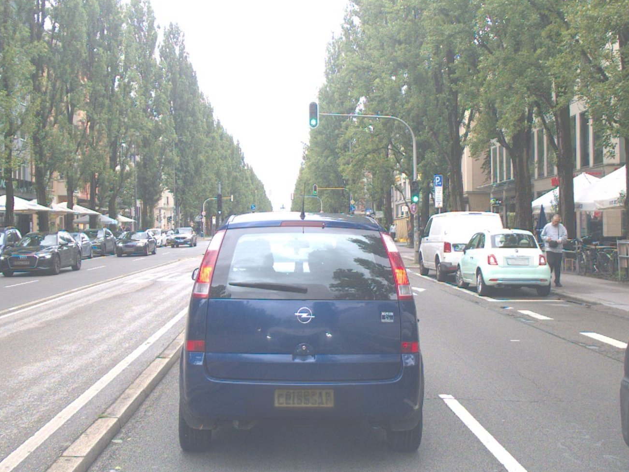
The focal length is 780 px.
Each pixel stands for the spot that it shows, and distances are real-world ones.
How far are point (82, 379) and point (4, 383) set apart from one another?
694 mm

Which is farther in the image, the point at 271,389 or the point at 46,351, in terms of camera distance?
the point at 46,351

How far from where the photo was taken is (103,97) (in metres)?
67.3

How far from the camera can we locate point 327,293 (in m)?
5.04

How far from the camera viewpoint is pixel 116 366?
26.0ft

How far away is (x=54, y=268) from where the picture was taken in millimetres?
27501

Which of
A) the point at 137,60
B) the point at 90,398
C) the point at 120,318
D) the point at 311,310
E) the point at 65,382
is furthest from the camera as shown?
the point at 137,60

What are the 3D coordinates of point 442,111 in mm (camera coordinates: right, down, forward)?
(7212, -6732, 44363)

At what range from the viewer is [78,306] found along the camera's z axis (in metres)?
14.3

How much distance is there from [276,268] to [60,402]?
205 cm

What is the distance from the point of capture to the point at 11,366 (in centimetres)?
784

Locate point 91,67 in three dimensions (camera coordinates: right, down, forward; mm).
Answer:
(-19208, -13845, 67073)

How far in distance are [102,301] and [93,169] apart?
47330 millimetres

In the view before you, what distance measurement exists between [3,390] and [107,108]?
66542 millimetres

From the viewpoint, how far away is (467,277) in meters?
20.0

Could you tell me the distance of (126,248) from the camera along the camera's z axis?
4558 centimetres

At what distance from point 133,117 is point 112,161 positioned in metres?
4.50

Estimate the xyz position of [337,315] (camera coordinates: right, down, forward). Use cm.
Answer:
(15, 48, 496)

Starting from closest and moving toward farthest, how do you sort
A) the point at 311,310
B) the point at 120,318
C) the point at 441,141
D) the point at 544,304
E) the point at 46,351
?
the point at 311,310 < the point at 46,351 < the point at 120,318 < the point at 544,304 < the point at 441,141

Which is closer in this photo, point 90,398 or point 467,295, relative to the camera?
point 90,398

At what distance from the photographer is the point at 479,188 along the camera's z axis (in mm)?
72091

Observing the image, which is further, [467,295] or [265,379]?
[467,295]

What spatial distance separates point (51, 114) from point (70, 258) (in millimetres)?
27564
